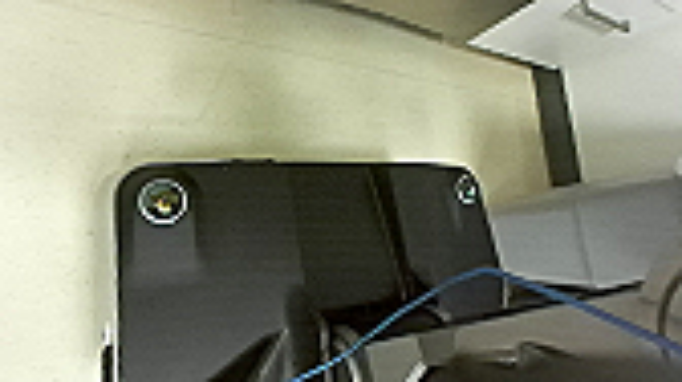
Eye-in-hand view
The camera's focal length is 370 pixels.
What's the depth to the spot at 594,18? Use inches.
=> 39.8
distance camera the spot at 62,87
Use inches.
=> 26.4
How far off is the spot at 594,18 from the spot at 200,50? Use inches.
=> 40.9
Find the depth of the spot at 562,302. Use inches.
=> 11.8
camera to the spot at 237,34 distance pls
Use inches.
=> 33.7
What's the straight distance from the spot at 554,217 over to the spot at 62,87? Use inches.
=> 42.4
